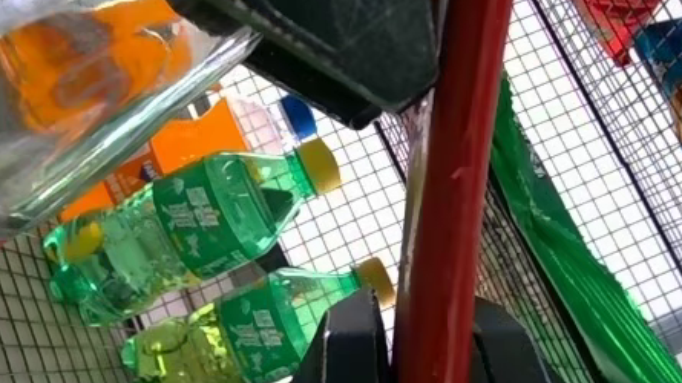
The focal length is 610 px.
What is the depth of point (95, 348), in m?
0.32
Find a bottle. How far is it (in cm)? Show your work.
Pixel: (207, 218)
Opposite edges: (51, 291), (334, 159)
Size in pixels = √((334 − 51)² + (291 − 159)²) = 312 px
True size ≈ 16.1 cm
Depth = focal length × true size ÷ size in pixels = 610 × 16.1 ÷ 312 = 31.5 cm
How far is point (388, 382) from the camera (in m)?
0.08
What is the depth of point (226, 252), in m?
0.31
